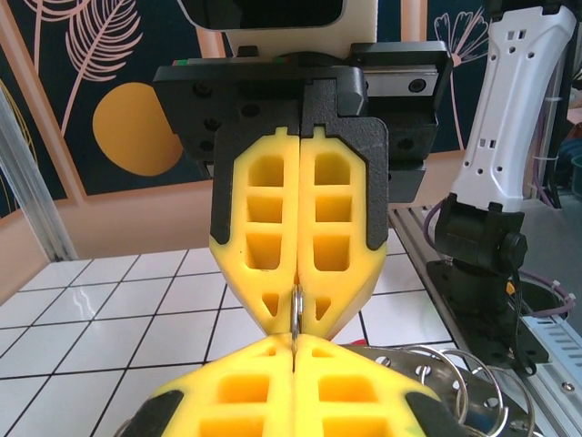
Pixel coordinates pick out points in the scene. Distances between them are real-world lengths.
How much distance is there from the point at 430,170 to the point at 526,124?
36.5 cm

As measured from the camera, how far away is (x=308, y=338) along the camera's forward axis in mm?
87

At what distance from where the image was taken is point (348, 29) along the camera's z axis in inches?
4.66

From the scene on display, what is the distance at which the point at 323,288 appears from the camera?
9.9 cm

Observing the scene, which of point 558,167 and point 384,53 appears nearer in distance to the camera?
point 384,53

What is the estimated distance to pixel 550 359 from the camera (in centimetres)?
37.9

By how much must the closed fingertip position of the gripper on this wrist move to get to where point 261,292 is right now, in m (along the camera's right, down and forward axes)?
(-0.009, -0.014, 0.006)

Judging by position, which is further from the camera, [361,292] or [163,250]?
[163,250]

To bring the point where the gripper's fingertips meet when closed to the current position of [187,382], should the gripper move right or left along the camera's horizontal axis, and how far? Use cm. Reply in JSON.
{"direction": "left", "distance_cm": 2.0}

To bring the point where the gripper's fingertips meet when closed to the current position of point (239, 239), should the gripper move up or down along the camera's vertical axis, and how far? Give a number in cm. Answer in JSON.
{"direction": "up", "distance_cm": 2.9}

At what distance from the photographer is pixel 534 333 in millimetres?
413

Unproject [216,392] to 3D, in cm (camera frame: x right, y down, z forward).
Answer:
(-1.4, 3.3, 6.8)

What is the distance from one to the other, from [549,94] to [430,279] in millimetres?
401

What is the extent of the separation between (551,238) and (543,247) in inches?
1.46

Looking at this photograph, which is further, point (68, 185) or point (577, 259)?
point (68, 185)

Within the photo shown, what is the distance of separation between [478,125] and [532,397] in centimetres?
27.7

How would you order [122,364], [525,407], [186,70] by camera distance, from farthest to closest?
[122,364] > [525,407] > [186,70]

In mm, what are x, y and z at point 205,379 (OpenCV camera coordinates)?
(-16, 30, 68)

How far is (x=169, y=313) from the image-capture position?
1.756ft

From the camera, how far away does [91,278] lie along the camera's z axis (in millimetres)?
660

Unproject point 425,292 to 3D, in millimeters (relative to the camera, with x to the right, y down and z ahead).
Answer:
(191, 101, 503)

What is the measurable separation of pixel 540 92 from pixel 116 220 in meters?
0.77

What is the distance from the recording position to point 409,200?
16.6 cm

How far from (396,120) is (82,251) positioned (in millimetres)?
857

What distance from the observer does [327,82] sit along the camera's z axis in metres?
0.12

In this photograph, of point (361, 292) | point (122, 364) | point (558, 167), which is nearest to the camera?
point (361, 292)

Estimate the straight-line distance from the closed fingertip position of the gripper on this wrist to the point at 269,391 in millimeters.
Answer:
30
